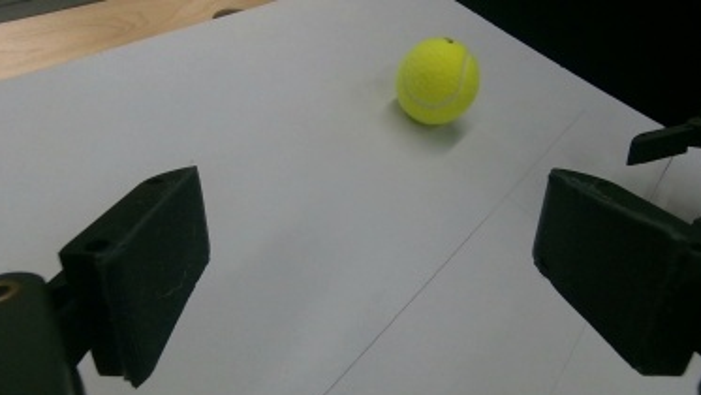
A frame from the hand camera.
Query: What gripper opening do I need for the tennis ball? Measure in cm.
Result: 6.2 cm
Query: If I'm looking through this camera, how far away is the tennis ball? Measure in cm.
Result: 30.2 cm
